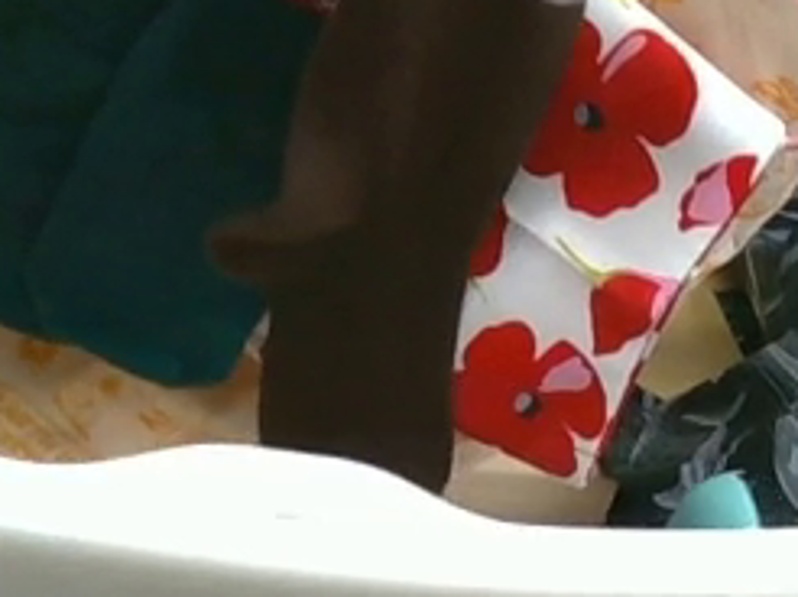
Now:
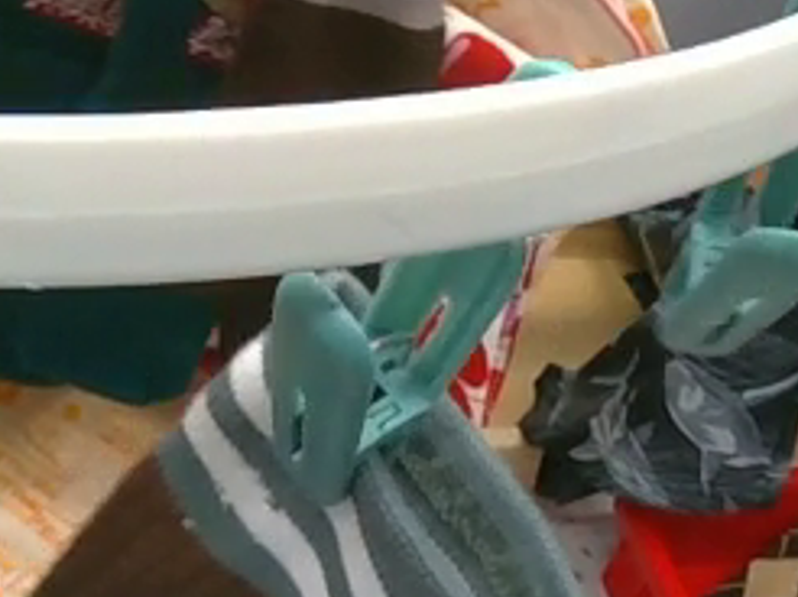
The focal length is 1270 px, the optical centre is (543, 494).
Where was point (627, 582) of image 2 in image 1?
out of view
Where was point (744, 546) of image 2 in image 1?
out of view
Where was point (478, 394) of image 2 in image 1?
[587, 445]
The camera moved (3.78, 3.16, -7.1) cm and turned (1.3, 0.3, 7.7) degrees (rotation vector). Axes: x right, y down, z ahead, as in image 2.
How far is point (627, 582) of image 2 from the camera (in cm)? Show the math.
In image 1: out of view, so can't triangulate
Estimated depth ~ 73.7 cm
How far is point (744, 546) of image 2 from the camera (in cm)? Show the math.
In image 1: out of view, so can't triangulate
Estimated depth ~ 80.5 cm
